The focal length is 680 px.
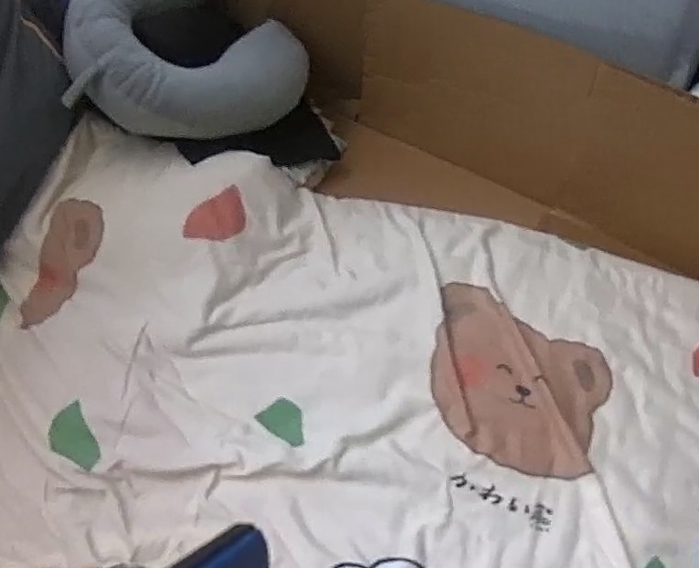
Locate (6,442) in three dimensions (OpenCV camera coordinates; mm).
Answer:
(-322, 132, 555)

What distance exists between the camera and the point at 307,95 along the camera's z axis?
0.833m

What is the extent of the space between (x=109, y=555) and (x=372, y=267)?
366mm

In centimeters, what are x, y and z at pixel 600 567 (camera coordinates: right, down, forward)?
(19.7, 22.7, 48.0)

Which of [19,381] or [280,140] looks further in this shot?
[280,140]

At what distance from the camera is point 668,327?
62.8 cm

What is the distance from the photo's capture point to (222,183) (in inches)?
26.60

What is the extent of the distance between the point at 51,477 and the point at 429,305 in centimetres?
38.5

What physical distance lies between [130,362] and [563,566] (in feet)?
1.376

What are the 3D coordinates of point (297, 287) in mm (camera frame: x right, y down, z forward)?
(-51, 3, 655)

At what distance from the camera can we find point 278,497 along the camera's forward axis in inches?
20.87

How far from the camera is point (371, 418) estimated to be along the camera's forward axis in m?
0.571

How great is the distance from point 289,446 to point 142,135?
1.271ft

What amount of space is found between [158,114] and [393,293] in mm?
304

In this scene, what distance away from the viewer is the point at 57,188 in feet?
2.195

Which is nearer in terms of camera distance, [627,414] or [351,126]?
[627,414]

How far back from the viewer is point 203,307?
0.631 metres

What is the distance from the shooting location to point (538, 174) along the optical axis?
73.3 centimetres

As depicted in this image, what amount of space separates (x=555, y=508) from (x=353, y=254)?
0.317 meters

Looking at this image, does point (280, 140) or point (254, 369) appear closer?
point (254, 369)

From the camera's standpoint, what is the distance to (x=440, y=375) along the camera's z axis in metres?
0.596
